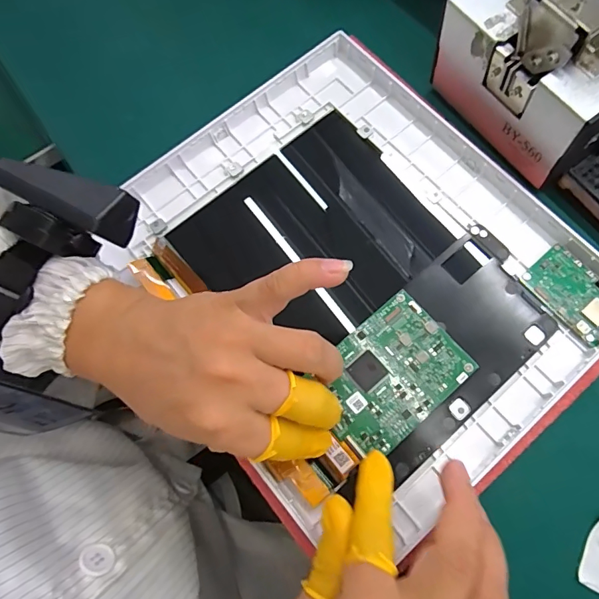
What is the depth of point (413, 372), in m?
0.273
